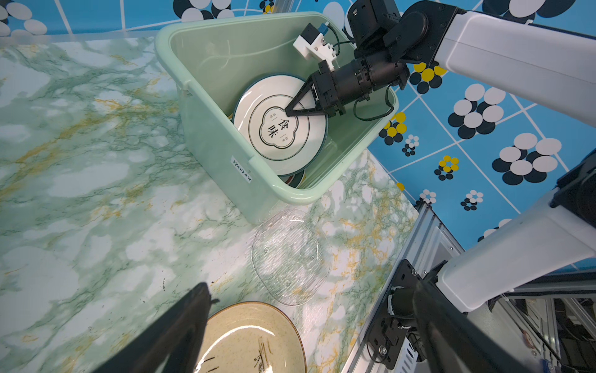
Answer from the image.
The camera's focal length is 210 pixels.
Question: Could you tell me how far to the left or right the tilted white plate at (283, 145) is from the fingers, in cm?
Answer: left by 4.6 centimetres

Question: How far forward must the end effector still travel before its fingertips draw level with the tilted white plate at (283, 145), in cm?
Answer: roughly 30.6 centimetres

